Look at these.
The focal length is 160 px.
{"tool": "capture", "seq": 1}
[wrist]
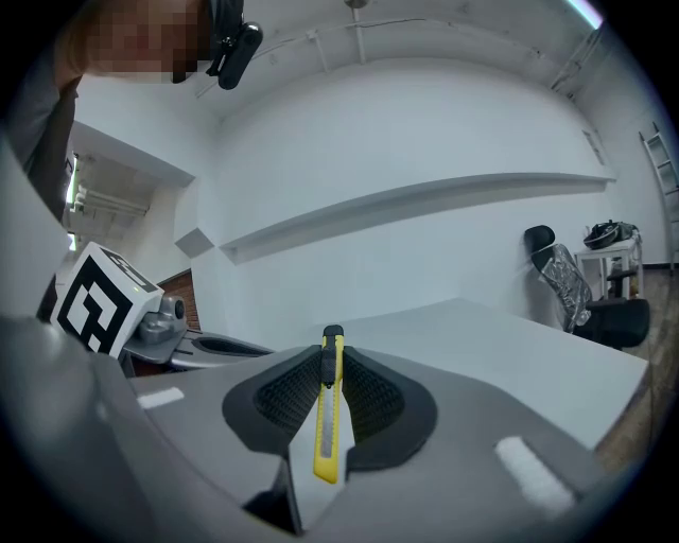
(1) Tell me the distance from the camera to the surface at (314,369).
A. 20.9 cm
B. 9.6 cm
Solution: B. 9.6 cm
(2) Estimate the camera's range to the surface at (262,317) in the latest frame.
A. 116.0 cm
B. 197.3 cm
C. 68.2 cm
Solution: A. 116.0 cm
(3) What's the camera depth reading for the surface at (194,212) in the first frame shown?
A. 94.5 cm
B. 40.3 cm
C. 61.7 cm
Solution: A. 94.5 cm
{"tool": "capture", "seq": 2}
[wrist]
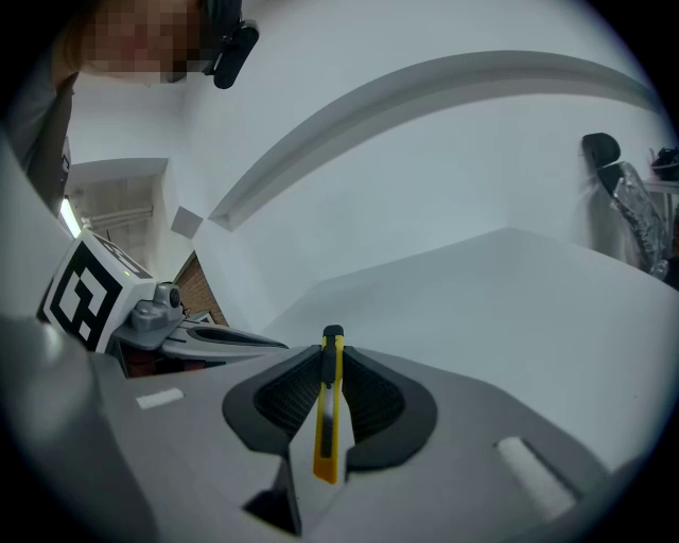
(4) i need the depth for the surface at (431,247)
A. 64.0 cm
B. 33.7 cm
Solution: A. 64.0 cm
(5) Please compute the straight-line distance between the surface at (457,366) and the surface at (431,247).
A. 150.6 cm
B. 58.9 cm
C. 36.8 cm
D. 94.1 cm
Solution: B. 58.9 cm
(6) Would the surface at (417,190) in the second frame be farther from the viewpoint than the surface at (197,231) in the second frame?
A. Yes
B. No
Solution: B. No
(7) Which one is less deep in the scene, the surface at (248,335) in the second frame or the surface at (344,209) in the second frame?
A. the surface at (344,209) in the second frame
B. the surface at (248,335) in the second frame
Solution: B. the surface at (248,335) in the second frame
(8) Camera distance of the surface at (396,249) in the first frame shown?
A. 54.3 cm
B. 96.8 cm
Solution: B. 96.8 cm
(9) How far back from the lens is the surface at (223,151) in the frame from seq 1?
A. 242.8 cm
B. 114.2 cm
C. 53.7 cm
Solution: B. 114.2 cm
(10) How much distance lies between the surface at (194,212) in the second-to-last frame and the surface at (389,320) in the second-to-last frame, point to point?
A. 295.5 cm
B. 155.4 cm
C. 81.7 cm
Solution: B. 155.4 cm
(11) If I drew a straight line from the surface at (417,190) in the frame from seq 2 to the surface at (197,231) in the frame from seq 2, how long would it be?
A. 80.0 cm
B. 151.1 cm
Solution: B. 151.1 cm
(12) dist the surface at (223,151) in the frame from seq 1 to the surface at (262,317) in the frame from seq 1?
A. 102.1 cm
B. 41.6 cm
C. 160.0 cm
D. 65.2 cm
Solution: C. 160.0 cm
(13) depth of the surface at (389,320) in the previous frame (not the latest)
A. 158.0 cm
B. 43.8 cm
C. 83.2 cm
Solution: C. 83.2 cm
